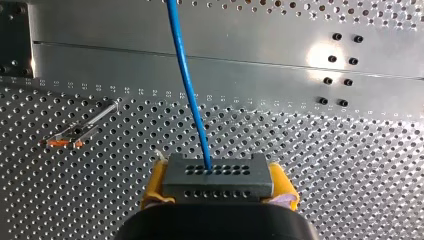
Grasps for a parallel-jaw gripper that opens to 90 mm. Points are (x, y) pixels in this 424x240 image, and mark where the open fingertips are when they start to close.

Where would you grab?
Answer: [[75, 119], [79, 147]]

